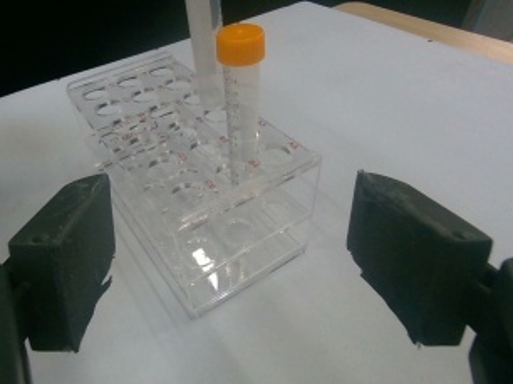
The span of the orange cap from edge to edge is 0.020m.
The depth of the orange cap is 0.151m.
